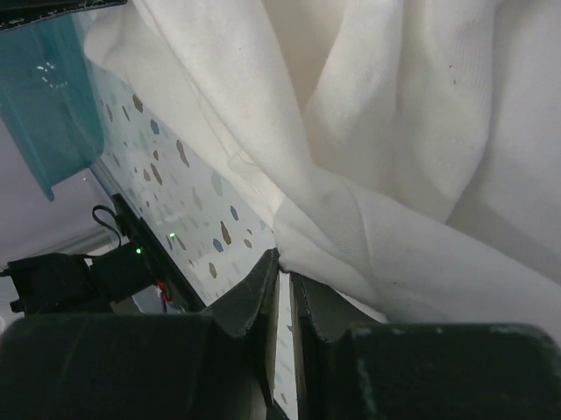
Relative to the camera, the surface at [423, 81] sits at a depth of 8 cm.
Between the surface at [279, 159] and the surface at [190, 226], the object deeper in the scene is the surface at [190, 226].
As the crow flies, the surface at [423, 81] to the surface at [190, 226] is 24 cm.
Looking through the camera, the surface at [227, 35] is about 8 cm away.
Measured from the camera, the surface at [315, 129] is 8 cm away.
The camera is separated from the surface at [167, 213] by 33 cm.
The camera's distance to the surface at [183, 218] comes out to 30 cm.
